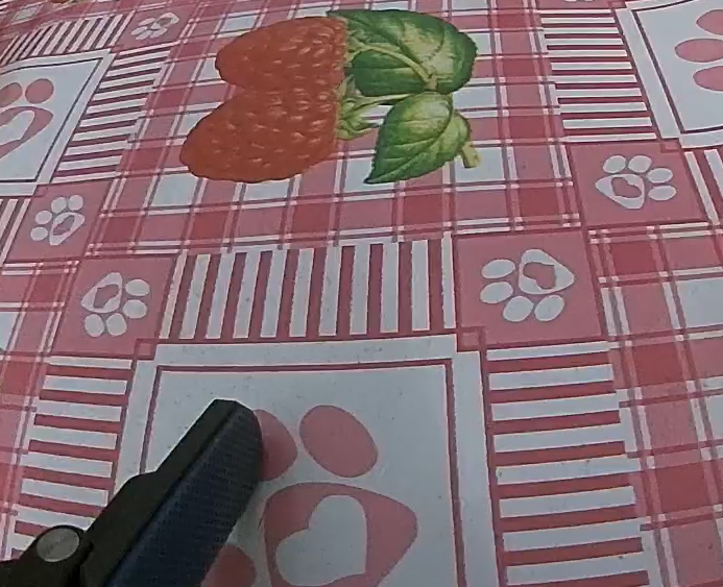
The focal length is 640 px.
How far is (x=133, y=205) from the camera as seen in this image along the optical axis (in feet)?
0.556

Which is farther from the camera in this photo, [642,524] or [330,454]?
[330,454]

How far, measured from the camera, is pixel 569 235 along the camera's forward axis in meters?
0.138

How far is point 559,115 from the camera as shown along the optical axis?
0.159 metres

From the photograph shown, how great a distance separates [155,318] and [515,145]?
9.8 cm

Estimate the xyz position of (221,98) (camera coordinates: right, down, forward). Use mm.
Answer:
(-45, -58, 189)

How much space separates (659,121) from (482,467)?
10.2cm

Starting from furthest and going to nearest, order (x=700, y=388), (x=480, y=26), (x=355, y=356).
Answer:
(x=480, y=26) → (x=355, y=356) → (x=700, y=388)

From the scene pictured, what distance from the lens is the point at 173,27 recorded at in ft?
0.724

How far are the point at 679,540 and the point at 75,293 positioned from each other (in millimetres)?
147

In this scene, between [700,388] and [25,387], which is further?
[25,387]

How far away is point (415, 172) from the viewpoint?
0.516 feet

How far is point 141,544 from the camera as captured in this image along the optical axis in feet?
0.260

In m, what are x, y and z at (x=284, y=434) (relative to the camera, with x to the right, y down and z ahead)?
(-0.016, 0.028, 0.125)

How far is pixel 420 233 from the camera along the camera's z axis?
0.481 ft

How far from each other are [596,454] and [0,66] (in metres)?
0.263

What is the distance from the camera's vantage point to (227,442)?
0.108 m

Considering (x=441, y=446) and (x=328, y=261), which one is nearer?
(x=441, y=446)

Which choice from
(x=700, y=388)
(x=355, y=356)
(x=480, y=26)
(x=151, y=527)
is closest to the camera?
(x=151, y=527)

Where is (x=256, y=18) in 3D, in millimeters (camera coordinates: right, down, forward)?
(-41, -95, 213)

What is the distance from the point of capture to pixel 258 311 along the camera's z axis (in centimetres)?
14.3

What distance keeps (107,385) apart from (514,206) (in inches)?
4.06

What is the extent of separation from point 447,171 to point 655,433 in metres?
0.081
